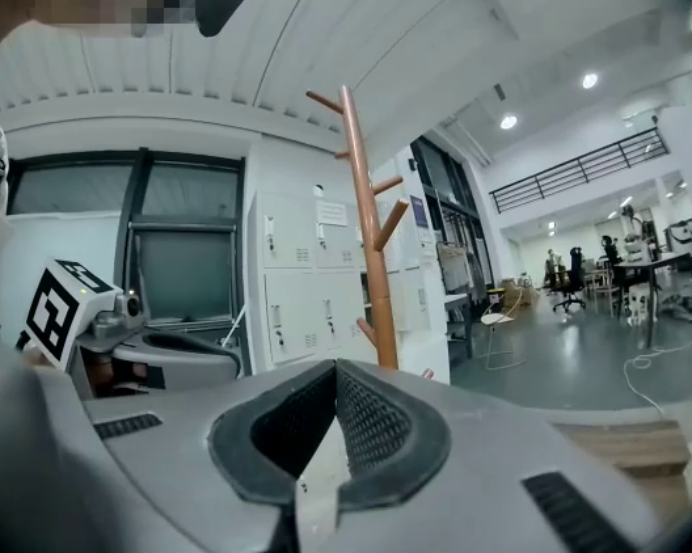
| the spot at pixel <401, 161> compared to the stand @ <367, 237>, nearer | The stand @ <367, 237>. |
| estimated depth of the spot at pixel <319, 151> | 1.8 metres. |
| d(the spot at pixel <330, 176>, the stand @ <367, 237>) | 1.7 metres. |
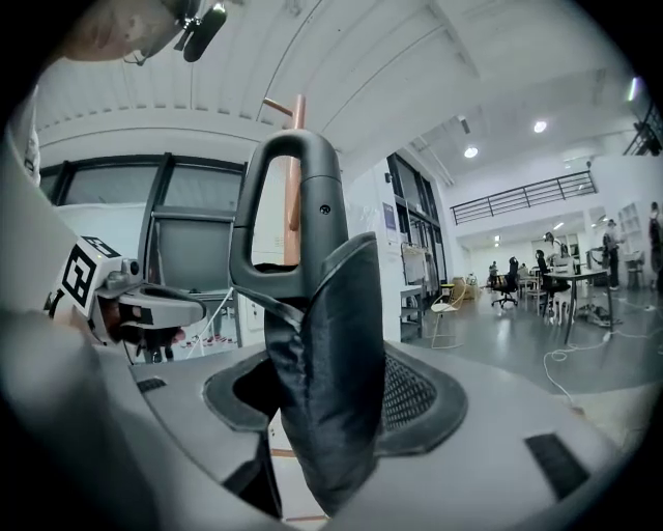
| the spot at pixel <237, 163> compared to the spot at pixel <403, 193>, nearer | The spot at pixel <237, 163>. |
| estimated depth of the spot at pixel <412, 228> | 3.7 metres. |
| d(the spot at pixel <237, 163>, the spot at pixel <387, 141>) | 1.7 metres. |
